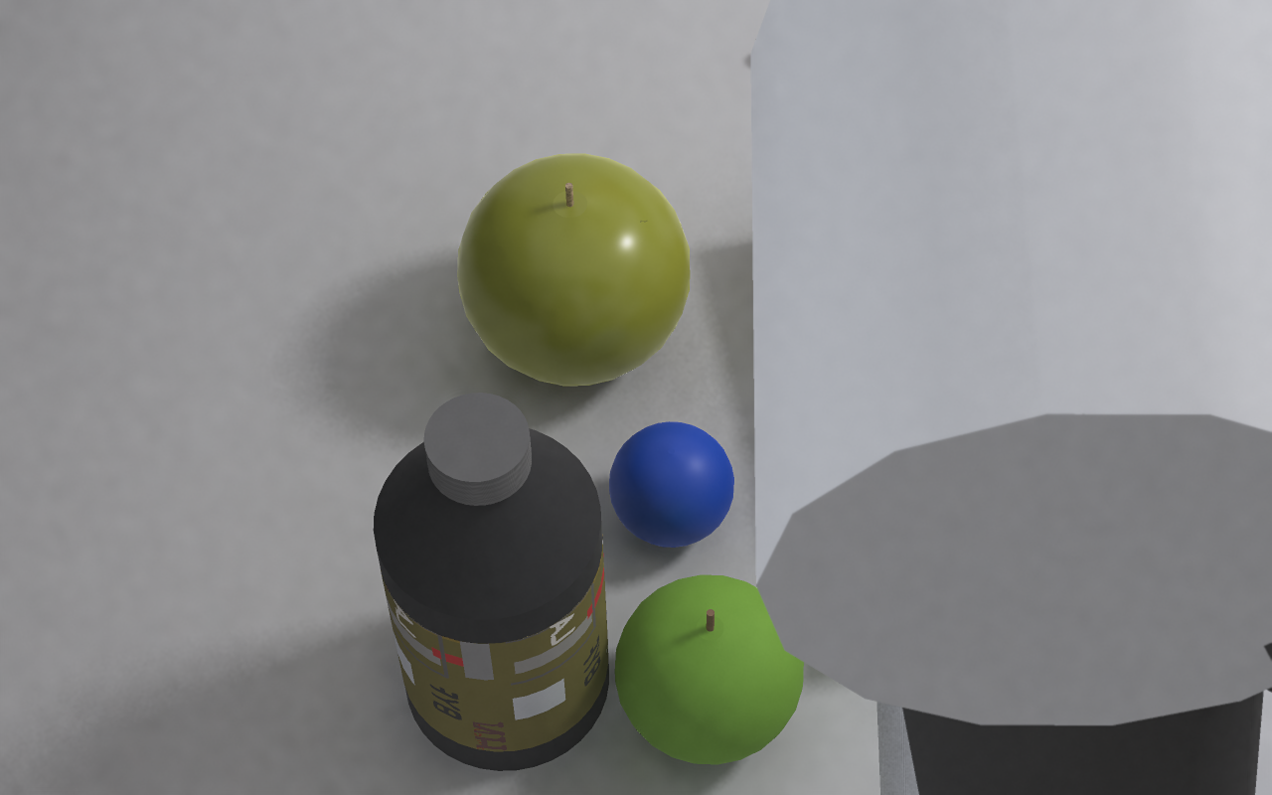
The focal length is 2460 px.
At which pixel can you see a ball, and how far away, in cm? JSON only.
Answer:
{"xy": [671, 484], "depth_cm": 81.7}

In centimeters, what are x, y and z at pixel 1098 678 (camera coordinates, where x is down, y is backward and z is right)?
(5.0, -43.7, 8.2)

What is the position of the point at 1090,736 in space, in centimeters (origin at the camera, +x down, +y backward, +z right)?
(6.9, -49.7, 9.2)

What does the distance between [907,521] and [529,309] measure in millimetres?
451

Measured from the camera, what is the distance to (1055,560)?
15.83 inches

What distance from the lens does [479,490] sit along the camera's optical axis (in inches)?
27.28

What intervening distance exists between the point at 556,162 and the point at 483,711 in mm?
200

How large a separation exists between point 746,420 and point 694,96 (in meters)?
0.15

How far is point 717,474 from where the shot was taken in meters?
0.82

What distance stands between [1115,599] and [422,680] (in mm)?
389

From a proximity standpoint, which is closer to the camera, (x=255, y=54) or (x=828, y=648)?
(x=828, y=648)

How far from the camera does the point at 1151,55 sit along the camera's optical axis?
0.40 m

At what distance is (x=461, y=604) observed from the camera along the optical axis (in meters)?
0.72

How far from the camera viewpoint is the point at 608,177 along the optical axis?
0.85 meters

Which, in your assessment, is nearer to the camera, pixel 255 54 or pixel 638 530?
pixel 638 530

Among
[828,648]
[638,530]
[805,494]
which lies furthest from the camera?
[638,530]

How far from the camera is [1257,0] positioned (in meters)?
0.42

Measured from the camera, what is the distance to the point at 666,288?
844mm
